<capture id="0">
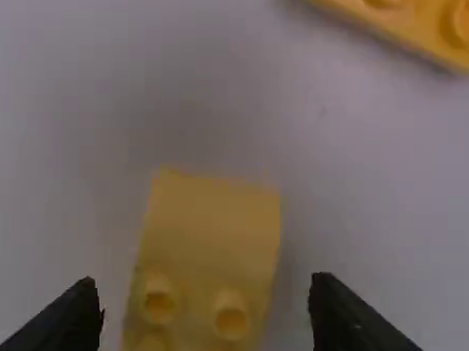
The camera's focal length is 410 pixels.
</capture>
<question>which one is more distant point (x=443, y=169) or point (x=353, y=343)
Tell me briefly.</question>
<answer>Point (x=443, y=169).</answer>
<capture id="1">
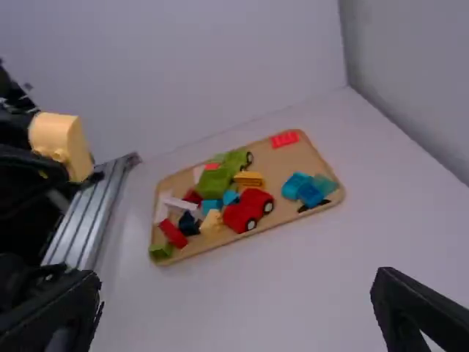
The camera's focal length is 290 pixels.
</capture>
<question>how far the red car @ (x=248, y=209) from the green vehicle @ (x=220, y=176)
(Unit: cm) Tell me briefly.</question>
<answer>Roughly 12.1 centimeters.</answer>
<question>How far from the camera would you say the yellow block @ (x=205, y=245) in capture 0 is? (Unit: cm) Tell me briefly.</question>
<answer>Roughly 9.0 centimeters.</answer>
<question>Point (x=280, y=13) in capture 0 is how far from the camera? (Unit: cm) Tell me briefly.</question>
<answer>Roughly 9.6 centimeters.</answer>
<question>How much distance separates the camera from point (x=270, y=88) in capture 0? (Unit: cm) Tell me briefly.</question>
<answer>It's 10.1 centimeters away.</answer>
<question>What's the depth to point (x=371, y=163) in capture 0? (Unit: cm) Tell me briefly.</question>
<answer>The camera is 10.7 centimeters from point (x=371, y=163) in capture 0.</answer>
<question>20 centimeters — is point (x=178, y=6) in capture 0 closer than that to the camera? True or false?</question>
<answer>True</answer>
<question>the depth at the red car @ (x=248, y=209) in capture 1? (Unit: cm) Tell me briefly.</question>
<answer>I'd say 51.8 centimeters.</answer>
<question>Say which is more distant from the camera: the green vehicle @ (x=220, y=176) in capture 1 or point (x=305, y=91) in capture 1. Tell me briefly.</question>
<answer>Point (x=305, y=91) in capture 1 lies farther out.</answer>
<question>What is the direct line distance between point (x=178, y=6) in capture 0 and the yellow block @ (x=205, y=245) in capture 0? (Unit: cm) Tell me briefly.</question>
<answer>Looks like 5.6 centimeters.</answer>
